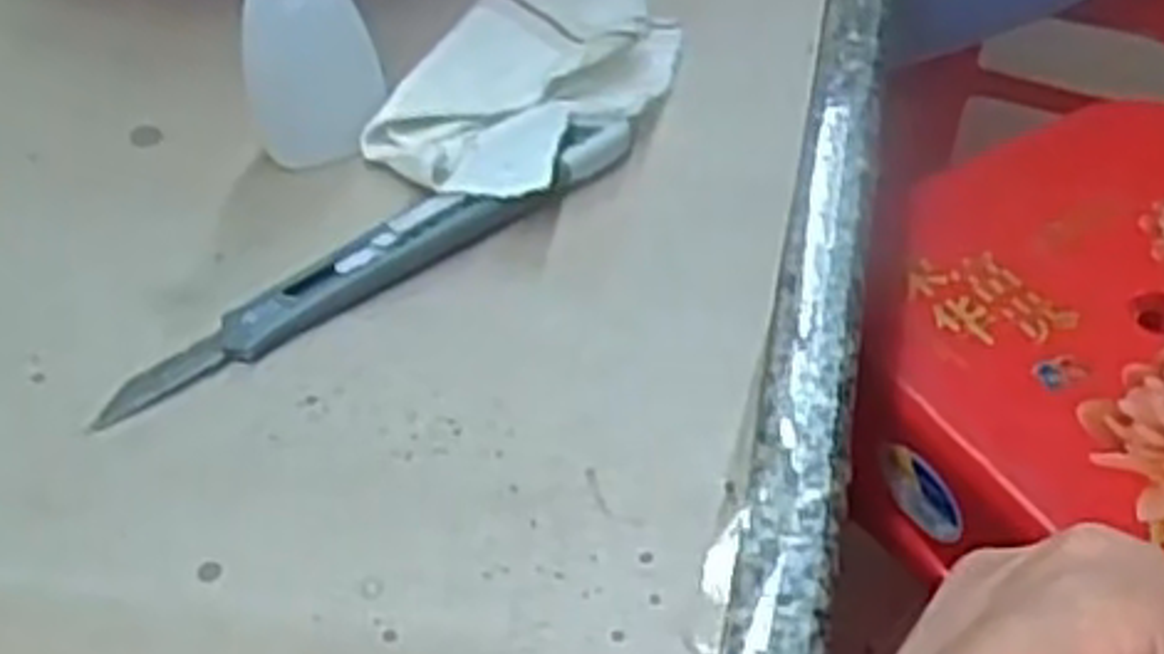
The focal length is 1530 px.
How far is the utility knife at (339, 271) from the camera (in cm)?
38.1
